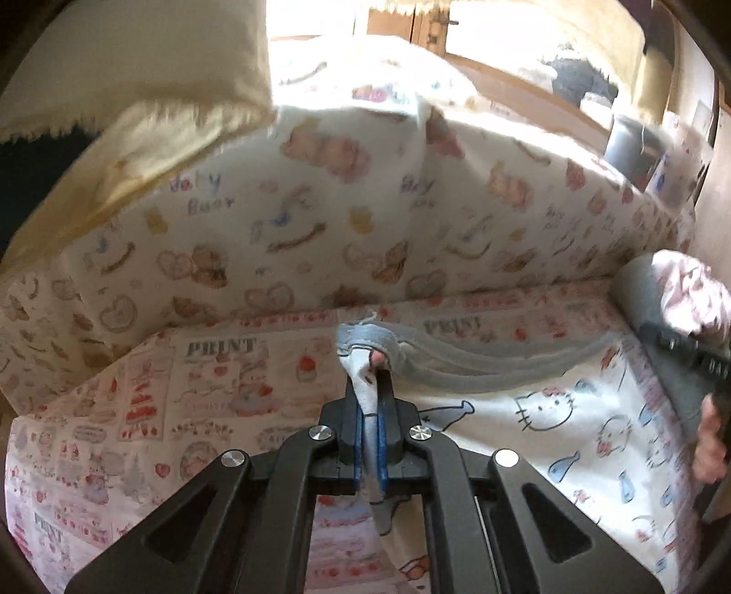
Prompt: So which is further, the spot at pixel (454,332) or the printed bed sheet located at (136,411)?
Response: spot at pixel (454,332)

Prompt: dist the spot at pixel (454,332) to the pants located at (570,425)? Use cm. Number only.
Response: 12.0

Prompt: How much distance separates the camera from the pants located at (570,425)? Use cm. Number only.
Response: 15.1

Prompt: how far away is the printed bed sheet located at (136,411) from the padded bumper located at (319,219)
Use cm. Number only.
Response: 17.7

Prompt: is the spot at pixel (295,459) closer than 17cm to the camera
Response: Yes

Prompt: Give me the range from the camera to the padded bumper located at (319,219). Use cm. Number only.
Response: 15.6

